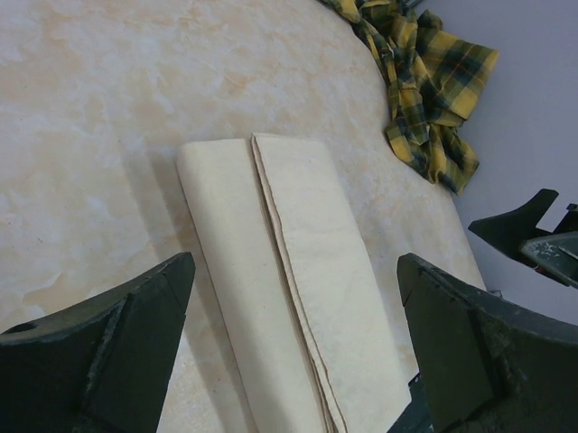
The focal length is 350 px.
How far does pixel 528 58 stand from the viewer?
719 millimetres

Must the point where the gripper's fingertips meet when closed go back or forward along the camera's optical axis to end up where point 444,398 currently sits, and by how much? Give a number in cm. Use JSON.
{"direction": "back", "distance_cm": 4.7}

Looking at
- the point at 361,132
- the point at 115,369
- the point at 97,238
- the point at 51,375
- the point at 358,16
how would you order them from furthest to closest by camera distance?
the point at 358,16 > the point at 361,132 > the point at 97,238 > the point at 115,369 > the point at 51,375

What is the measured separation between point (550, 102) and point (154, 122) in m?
0.759

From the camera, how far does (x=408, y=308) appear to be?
0.135 m

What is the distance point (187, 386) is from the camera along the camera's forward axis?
29.5 cm

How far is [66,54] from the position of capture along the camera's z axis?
1.023 ft

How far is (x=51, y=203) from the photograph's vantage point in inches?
10.57

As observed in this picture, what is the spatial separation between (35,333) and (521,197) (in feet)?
2.913

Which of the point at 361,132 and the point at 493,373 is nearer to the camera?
the point at 493,373

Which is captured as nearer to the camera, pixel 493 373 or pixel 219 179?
pixel 493 373

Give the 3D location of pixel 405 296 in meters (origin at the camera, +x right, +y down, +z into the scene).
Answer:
(0.044, 0.031, 0.139)

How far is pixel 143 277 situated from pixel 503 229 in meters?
0.449

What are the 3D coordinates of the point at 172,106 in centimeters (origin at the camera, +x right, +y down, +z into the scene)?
(-12.8, -11.6, 36.9)

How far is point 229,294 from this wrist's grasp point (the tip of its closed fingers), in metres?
0.159

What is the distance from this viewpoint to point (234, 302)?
28.9 centimetres

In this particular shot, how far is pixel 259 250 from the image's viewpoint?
12.08 inches

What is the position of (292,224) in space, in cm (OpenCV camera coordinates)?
(-0.1, 0.7, 33.6)

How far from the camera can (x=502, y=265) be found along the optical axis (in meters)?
0.808

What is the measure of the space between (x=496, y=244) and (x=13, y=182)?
0.500 m

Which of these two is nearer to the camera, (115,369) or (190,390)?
(115,369)

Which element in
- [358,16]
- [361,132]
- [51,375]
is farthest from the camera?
[358,16]

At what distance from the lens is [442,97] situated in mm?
717

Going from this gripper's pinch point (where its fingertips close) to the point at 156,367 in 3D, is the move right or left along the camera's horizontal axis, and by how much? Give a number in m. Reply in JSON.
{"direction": "left", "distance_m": 0.044}

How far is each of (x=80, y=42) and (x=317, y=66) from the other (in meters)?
0.367

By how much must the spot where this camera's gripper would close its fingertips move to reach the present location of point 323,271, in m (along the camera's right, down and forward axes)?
(0.029, 0.035, 0.198)

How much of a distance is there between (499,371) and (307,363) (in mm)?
249
